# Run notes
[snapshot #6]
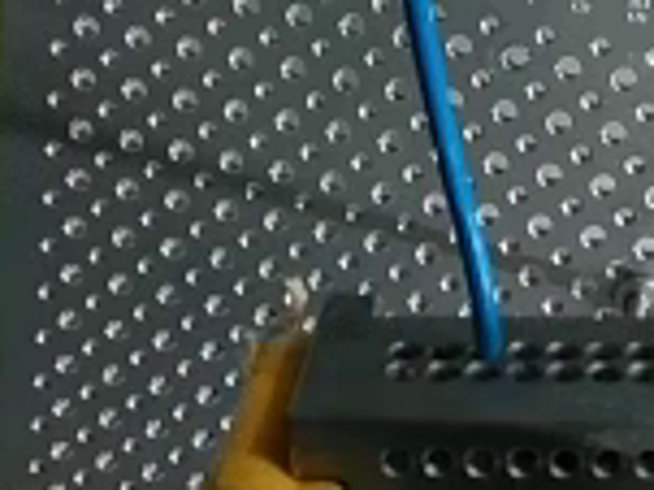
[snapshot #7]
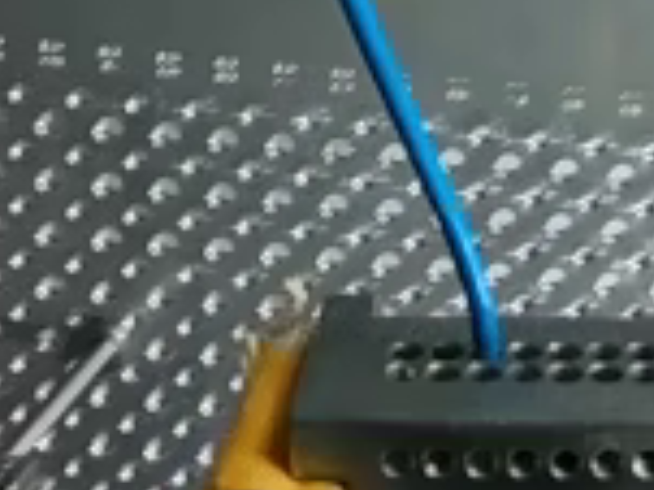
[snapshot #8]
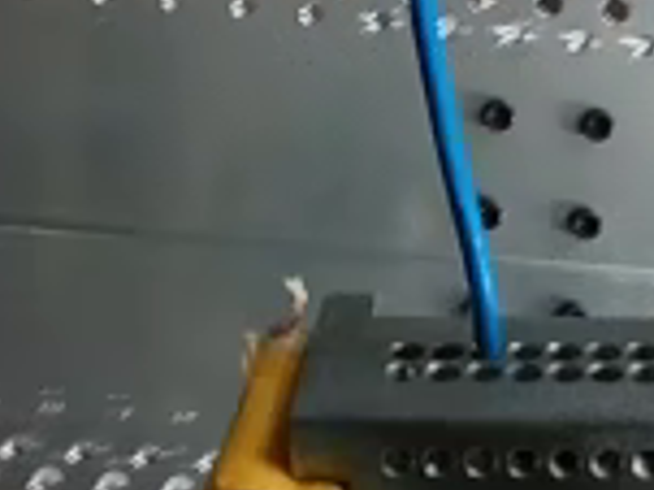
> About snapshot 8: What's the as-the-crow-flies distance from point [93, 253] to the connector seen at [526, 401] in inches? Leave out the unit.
12.2
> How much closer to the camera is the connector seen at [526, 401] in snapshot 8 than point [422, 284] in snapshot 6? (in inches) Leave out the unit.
15.2
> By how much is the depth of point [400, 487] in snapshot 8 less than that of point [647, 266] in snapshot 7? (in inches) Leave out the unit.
13.5
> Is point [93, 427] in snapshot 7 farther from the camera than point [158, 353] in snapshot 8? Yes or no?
yes
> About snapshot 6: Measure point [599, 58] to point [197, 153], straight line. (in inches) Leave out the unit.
6.2
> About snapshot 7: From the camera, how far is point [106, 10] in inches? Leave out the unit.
17.9
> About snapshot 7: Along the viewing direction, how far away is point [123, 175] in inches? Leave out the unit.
18.6
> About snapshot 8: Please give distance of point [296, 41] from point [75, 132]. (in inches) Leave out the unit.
2.8
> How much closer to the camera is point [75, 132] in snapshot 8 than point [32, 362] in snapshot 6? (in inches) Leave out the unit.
6.2
